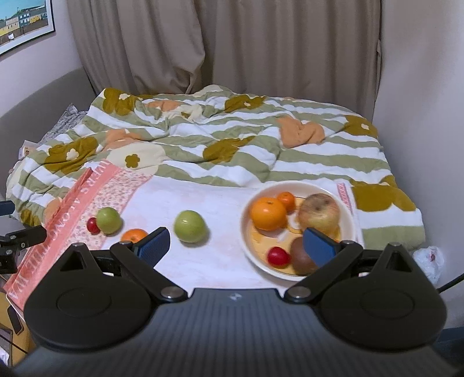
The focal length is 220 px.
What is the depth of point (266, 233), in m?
0.362
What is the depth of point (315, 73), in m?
1.226
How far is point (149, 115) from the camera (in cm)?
106.1
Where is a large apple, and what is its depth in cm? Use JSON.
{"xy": [190, 229], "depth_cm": 33.8}
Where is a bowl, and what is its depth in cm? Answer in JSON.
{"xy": [300, 189], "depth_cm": 40.7}
